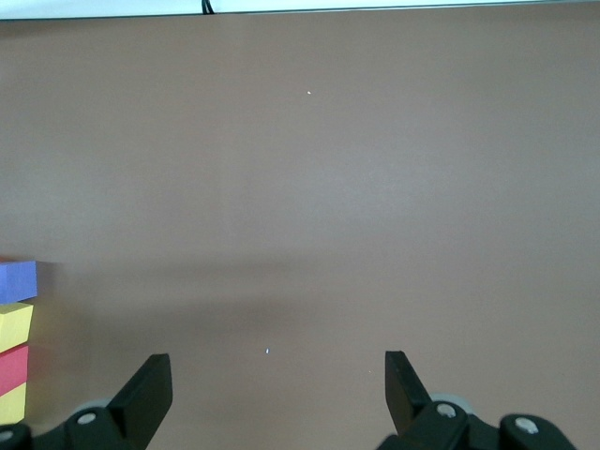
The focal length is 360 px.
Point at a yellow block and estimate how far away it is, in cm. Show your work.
Pixel: (15, 314)
Edge pixels: (16, 303), (16, 344)
Size in the image = 344 − 303 = 41 px
Actual size ≈ 6.6 cm
Distance = focal length × actual size / size in the image = 360 × 6.6 / 41 = 58.0 cm
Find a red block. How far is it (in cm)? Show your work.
Pixel: (17, 361)
Edge pixels: (14, 347), (14, 388)
Size in the image = 388 − 347 = 41 px
Actual size ≈ 6.8 cm
Distance = focal length × actual size / size in the image = 360 × 6.8 / 41 = 59.7 cm
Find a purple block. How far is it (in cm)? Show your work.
Pixel: (17, 276)
Edge pixels: (18, 262), (18, 300)
Size in the image = 300 − 262 = 38 px
Actual size ≈ 6.1 cm
Distance = focal length × actual size / size in the image = 360 × 6.1 / 38 = 57.8 cm
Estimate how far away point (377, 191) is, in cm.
59.1
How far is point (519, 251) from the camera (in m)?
0.59
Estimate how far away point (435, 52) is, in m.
0.58
